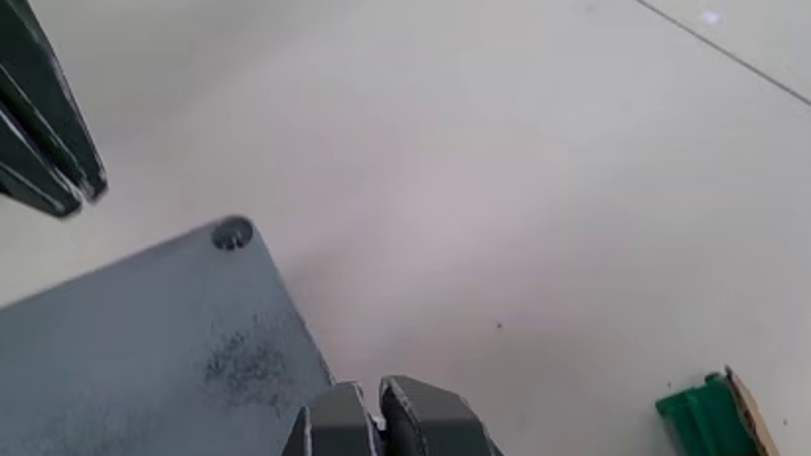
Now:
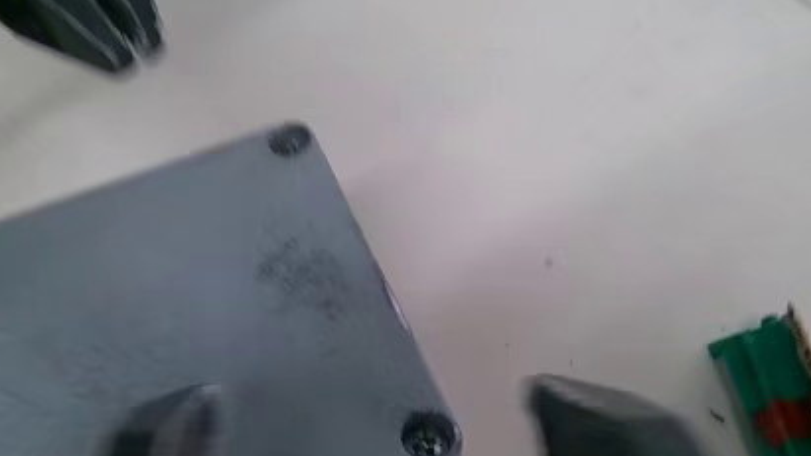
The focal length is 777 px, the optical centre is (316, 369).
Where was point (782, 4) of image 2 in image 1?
[710, 59]
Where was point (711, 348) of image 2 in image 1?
[658, 406]
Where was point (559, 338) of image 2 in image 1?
[511, 402]
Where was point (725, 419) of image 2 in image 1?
out of view
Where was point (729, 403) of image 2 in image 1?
out of view
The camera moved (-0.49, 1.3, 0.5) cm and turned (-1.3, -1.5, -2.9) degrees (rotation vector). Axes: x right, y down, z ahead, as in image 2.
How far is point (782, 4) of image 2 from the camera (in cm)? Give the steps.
In image 1: (710, 59)
Lens distortion: small
Without the rotation = (710, 59) rotated by (1.3, 1.5, 2.9) degrees = (756, 55)
Shift in y = 55 - 4 = 51 px
Pixels from centre = 55 - 369 = -314 px
Depth = (focal length * move down - pixels from centre * move ahead) / shift = (777 * 1.3 - (-314) * 0.5) / 51 = (1010.1 - (-157)) / 51 = 1167.1 / 51 = 22.9 cm
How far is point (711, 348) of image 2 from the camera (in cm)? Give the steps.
In image 1: (658, 406)
Lens distortion: small
Without the rotation = (658, 406) rotated by (1.3, 1.5, 2.9) degrees = (680, 407)
Shift in y = 407 - 348 = 59 px
Pixels from centre = 407 - 369 = 38 px
Depth = (focal length * move down - pixels from centre * move ahead) / shift = (777 * 1.3 - 38 * 0.5) / 59 = (1010.1 - 19) / 59 = 991.1 / 59 = 16.8 cm
